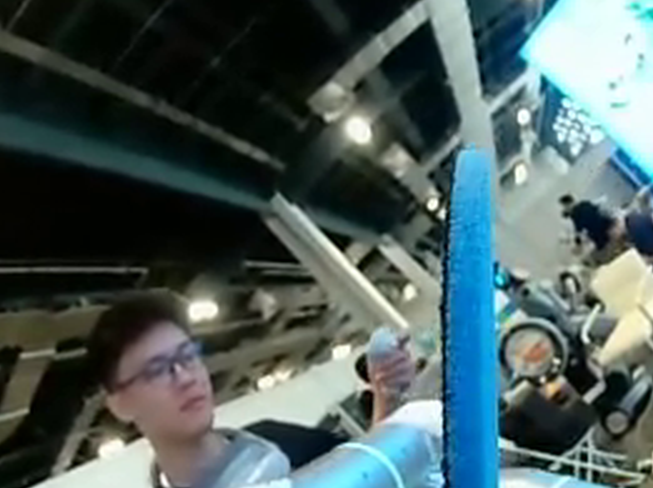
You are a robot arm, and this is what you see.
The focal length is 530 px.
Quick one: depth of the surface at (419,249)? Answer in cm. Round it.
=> 734 cm
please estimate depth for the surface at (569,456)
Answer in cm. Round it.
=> 239 cm
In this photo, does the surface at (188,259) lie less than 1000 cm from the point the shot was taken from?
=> Yep
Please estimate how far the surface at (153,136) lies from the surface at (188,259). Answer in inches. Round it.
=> 70 in
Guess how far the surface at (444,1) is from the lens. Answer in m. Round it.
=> 5.29 m
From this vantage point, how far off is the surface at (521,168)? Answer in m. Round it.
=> 6.70 m
